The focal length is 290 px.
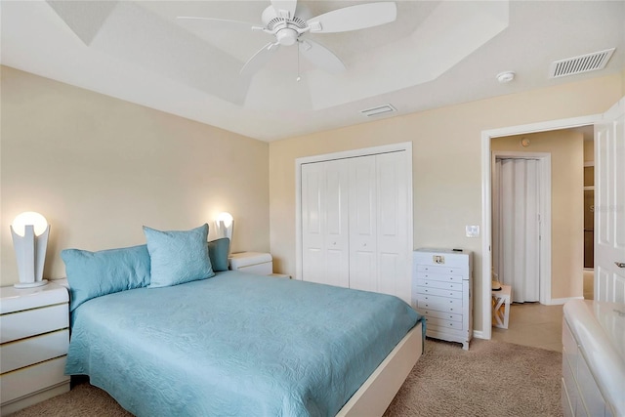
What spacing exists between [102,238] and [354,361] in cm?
256

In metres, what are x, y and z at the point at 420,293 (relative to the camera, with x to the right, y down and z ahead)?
(1.10, 0.87, 2.96)

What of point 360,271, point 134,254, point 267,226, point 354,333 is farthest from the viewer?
point 267,226

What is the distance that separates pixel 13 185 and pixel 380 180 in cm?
343

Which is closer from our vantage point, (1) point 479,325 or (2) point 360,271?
(1) point 479,325

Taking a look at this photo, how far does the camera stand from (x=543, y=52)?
208 cm

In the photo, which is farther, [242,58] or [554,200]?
[554,200]

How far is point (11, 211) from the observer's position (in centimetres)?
223

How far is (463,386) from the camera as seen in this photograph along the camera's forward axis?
2.13 metres

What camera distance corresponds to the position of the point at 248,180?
422 centimetres

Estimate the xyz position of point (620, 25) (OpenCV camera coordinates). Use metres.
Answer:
(1.87, -1.11, 1.77)

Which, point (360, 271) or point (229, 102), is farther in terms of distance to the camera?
point (360, 271)

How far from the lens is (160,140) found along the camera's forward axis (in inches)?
125

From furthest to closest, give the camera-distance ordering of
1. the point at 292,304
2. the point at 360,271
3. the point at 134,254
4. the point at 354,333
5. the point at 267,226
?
the point at 267,226 > the point at 360,271 > the point at 134,254 > the point at 292,304 > the point at 354,333

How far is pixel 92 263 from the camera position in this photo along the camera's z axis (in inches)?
89.1

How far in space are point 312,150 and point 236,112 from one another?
126cm

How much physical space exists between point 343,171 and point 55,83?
3017 mm

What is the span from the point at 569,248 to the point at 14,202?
6.16 m

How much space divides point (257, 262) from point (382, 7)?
2999mm

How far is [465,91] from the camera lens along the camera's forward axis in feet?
8.96

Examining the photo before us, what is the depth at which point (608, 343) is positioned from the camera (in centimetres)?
106

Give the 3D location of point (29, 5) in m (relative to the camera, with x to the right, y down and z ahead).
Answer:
(-1.60, -1.15, 1.64)

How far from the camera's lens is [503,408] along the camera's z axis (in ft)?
6.20
